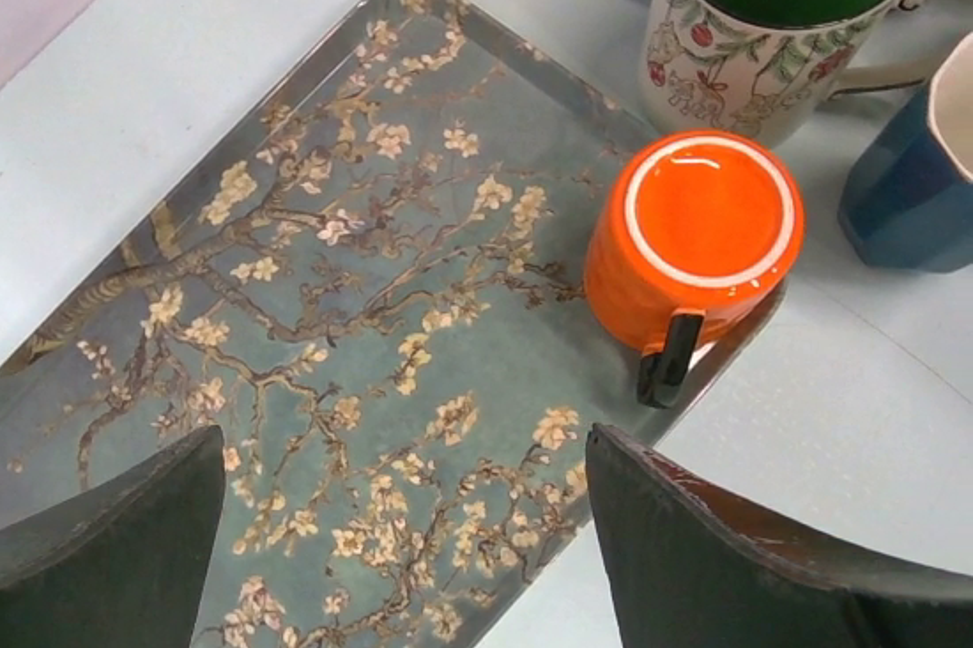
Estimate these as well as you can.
**Reading the image line by line, starting at the top like a page of text, which of the black handle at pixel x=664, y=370 or the orange mug at pixel x=699, y=231 comes later?
1) the orange mug
2) the black handle**
2)

**Pushing it toward the image centre, which direction does the orange mug at pixel x=699, y=231 go: right or left?
1) left
2) right**
1)

**Does a tool sliding straight from the black handle to the blue mug at pixel x=908, y=193 move toward the image's left edge?
1) yes
2) no**
2)

**If the orange mug at pixel x=699, y=231 were turned to face away from the blue mug at pixel x=908, y=193, which way would it face in the image, left or right?
1) left
2) right**
1)

**Is the black handle closest to the left or right edge of the photo?
1) right
2) left**
1)

